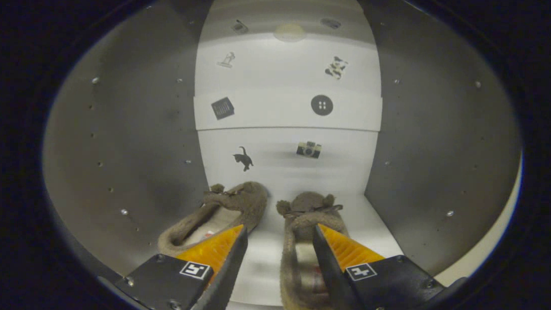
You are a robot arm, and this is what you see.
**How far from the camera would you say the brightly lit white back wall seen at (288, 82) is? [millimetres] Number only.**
259

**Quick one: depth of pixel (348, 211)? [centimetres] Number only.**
28.5

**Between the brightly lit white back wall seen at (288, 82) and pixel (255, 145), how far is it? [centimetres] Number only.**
14.2

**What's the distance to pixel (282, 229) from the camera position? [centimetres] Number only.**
24.9

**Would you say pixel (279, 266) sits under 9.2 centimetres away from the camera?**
Nope.

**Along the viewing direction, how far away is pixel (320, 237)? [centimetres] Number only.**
11.6

